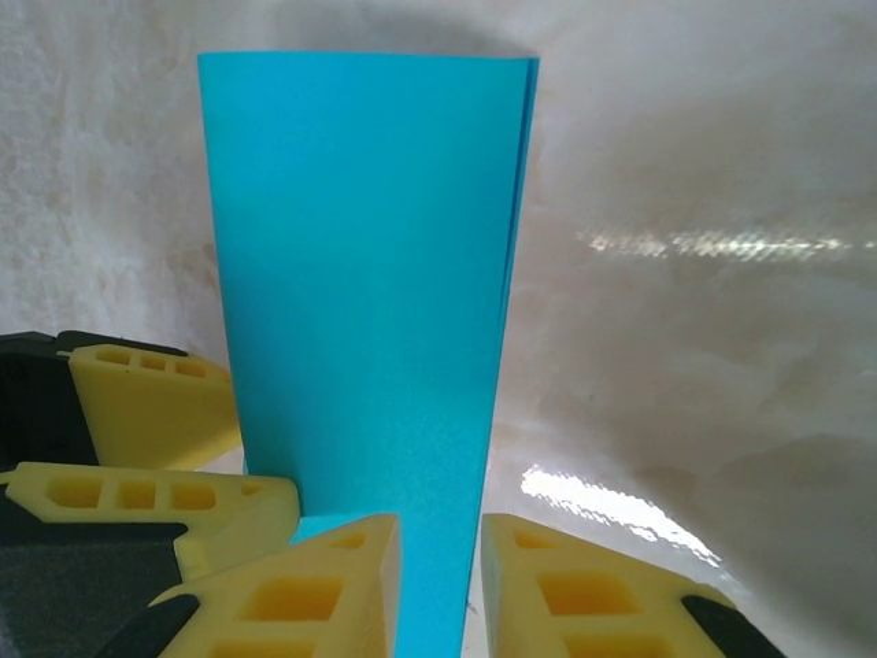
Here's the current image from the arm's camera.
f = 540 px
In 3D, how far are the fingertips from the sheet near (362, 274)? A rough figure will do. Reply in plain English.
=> From the fingertips, the distance to the sheet near (362, 274) comes to 0.06 metres.
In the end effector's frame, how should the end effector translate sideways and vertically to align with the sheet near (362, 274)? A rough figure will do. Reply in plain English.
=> Aligning the claw with the sheet near (362, 274) in the gripper's frame takes 0.02 metres to the left and 0.03 metres up.
